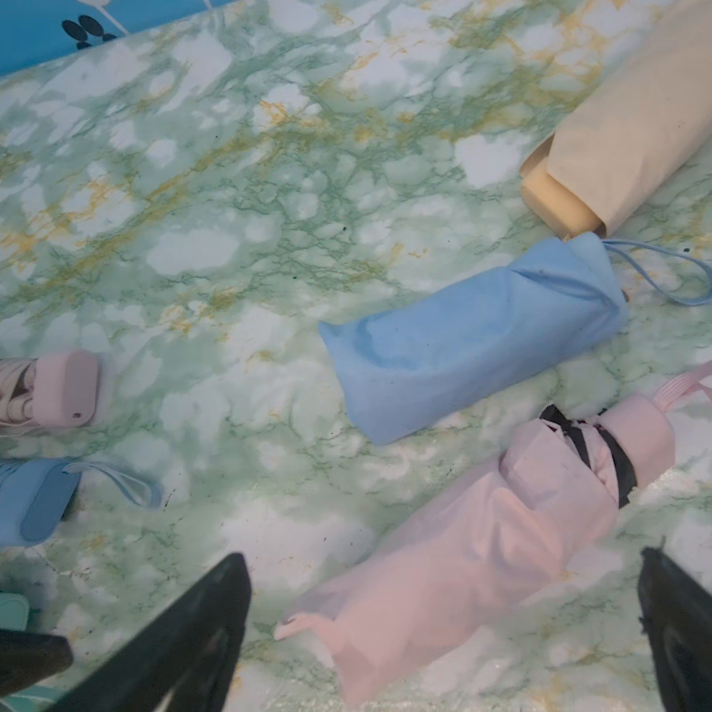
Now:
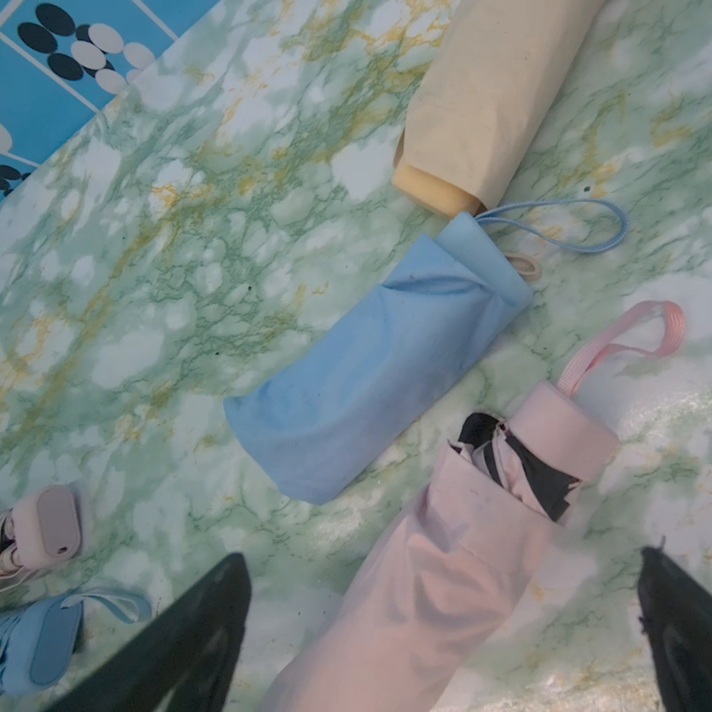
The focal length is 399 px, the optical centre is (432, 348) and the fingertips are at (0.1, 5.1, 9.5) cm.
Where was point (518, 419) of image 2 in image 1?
[612, 419]
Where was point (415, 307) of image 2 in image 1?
[541, 298]
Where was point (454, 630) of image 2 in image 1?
[511, 579]
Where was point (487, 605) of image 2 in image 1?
[544, 566]
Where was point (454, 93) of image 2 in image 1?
[609, 131]
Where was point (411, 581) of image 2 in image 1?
[490, 526]
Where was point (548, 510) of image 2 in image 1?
[619, 501]
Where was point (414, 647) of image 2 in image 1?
[477, 583]
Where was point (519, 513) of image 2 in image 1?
[600, 494]
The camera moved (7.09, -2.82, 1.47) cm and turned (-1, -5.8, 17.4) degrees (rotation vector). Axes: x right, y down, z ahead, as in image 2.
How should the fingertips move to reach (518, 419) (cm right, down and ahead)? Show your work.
In image 1: (612, 419)
Lens distortion: small
With the camera's turn undone = (612, 419) rotated by (1, 5.8, -17.4) degrees = (675, 349)
Shift in x = 675 - 518 = 157 px
Pixels from centre = 675 - 432 = 243 px
Depth = (focal length · move right - pixels from centre · move ahead) / shift = (399 · 7.09 - 243 · 1.47) / 157 = (2828.91 - 357.21) / 157 = 2471.7 / 157 = 15.7 cm
Right of the camera ≈ 3.4 cm
Down from the camera ≈ 2.6 cm
Offset = (right, down, depth) - fingertips = (3.4, 2.6, 15.7) - (0.1, 5.1, 9.5) = (3.3, -2.5, 6.2) cm
Between the fingers? no
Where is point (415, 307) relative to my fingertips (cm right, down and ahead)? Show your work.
In image 1: (541, 298)
Lens distortion: small
With the camera's turn undone = (541, 298) rotated by (1, 5.8, -17.4) degrees = (564, 252)
Shift in x = 564 - 415 = 149 px
Pixels from centre = 564 - 432 = 132 px
Depth = (focal length · move right - pixels from centre · move ahead) / shift = (399 · 7.09 - 132 · 1.47) / 149 = (2828.91 - 194.04) / 149 = 2634.87 / 149 = 17.7 cm
Right of the camera = (x - centre x) · depth / focal length = (415 - 432) · 17.7 / 399 = -0.8 cm
Down from the camera = (y - centre y) · depth / focal length = (307 - 348) · 17.7 / 399 = -1.8 cm
Offset = (right, down, depth) - fingertips = (-0.8, -1.8, 17.7) - (0.1, 5.1, 9.5) = (-0.9, -6.9, 8.2) cm
Between the fingers? no
